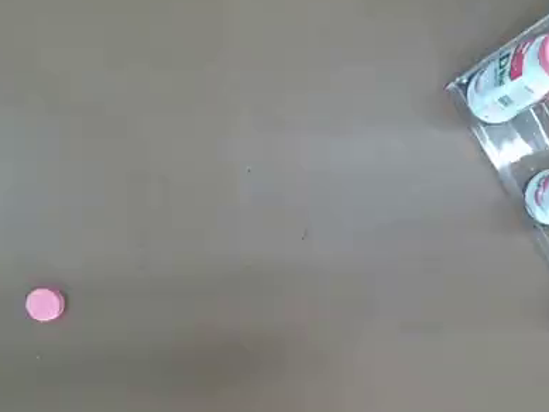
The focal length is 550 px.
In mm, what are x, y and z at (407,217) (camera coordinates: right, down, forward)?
(158, 14, 640)

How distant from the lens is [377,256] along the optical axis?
642 millimetres

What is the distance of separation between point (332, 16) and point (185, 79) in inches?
7.24

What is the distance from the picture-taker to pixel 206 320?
655 mm

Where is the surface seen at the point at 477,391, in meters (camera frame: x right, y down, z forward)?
(0.250, 0.228, 0.634)

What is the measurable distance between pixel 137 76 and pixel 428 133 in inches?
13.47

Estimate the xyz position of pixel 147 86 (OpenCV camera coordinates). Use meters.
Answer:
(-0.143, -0.135, 0.658)

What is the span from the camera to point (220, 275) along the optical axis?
65.3 centimetres

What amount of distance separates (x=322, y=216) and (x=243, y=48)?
21.3cm

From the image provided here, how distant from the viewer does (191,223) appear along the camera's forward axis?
65.5 cm

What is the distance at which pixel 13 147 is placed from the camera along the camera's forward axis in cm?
66.8

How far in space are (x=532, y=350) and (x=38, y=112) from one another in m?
0.651

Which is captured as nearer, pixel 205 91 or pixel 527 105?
pixel 527 105

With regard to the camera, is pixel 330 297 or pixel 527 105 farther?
pixel 330 297

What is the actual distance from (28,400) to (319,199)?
16.67 inches

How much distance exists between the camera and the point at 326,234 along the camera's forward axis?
646mm

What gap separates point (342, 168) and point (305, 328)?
0.195 m

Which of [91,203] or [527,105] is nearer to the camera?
[527,105]

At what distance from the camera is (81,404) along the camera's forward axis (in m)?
0.665

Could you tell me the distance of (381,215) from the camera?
2.105 feet

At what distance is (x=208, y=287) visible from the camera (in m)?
0.654
